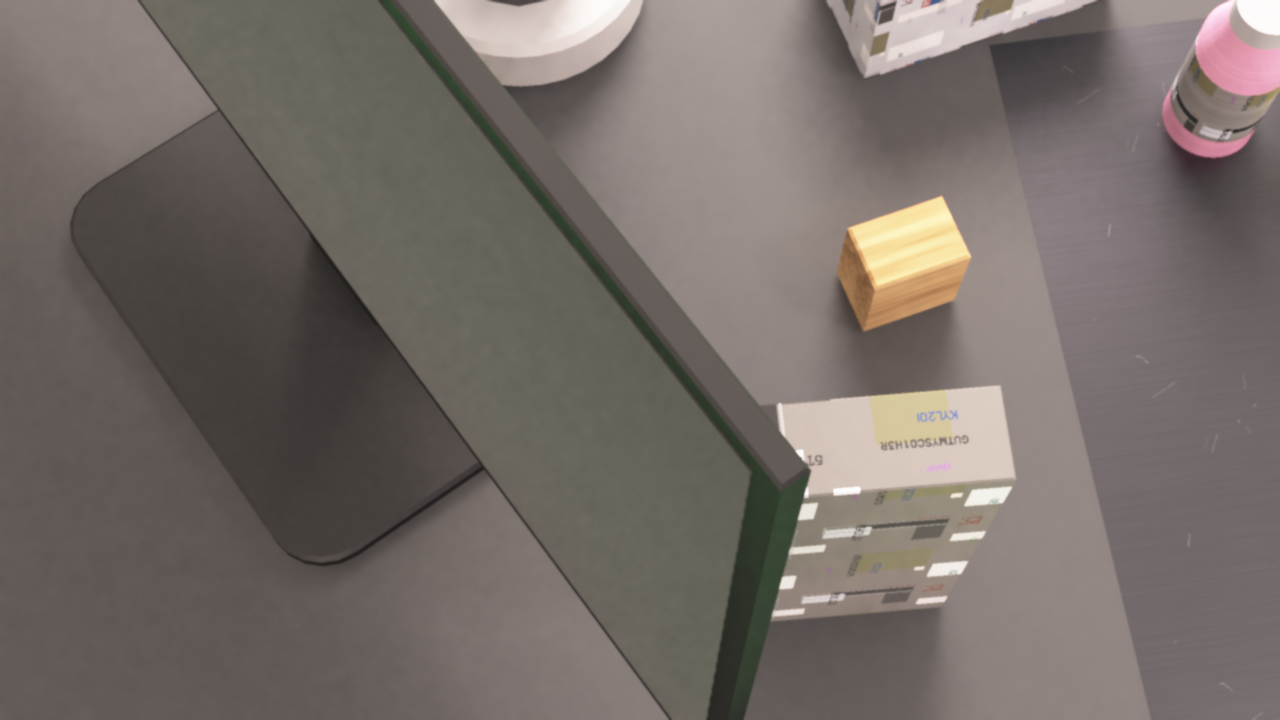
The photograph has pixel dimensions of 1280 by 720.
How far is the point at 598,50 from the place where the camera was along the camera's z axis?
3.061 feet

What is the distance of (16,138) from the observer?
931mm

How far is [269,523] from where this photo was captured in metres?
0.85

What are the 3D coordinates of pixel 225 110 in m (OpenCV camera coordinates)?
(-0.172, -0.104, 0.814)

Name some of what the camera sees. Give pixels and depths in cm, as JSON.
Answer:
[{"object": "box", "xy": [891, 497], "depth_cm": 69.0}]

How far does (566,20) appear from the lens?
36.05 inches

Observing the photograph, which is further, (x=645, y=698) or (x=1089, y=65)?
(x=1089, y=65)

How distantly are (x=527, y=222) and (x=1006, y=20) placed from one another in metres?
0.54

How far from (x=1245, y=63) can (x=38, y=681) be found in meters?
0.59

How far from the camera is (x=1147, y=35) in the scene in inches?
37.56

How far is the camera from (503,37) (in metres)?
0.91

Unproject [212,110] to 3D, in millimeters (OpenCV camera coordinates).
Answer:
(-204, -119, 937)

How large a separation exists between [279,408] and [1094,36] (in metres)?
0.43

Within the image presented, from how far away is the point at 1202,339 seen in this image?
896 mm

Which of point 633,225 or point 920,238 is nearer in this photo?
point 920,238

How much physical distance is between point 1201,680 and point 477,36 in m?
0.43

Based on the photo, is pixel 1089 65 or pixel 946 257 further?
pixel 1089 65

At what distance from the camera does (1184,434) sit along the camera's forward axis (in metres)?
0.88
